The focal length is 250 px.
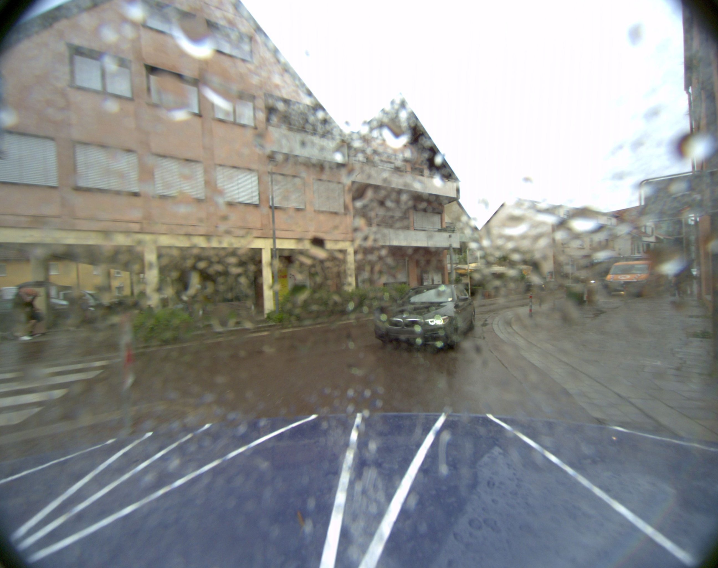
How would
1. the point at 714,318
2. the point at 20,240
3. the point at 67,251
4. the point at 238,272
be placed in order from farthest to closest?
the point at 238,272
the point at 67,251
the point at 20,240
the point at 714,318

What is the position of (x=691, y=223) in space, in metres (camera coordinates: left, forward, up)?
(-4.82, 3.67, 0.92)

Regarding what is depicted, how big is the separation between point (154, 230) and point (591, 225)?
126ft

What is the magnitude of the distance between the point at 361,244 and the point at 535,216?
24633mm

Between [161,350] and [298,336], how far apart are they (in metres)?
3.87

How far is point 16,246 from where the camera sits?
24.9 ft

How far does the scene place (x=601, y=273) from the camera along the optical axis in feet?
83.5

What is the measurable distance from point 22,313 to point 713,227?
16.7m

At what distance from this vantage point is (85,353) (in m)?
7.07

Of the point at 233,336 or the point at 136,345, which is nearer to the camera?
the point at 136,345

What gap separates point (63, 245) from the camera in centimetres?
805

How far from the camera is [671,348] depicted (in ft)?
17.9

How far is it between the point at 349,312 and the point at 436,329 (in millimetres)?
6191

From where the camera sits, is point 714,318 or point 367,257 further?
point 367,257

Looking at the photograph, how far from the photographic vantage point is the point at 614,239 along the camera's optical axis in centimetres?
3308

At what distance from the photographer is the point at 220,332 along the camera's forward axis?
880 cm

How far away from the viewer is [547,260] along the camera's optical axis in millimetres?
27288

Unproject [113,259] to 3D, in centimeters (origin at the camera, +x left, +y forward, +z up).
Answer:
(1102, 1123, 121)

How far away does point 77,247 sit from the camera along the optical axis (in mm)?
8127

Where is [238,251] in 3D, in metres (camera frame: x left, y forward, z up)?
(5.26, 10.85, 1.49)

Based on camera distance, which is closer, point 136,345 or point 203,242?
point 136,345

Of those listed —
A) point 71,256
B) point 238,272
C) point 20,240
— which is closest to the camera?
point 20,240

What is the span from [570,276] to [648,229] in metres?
29.1
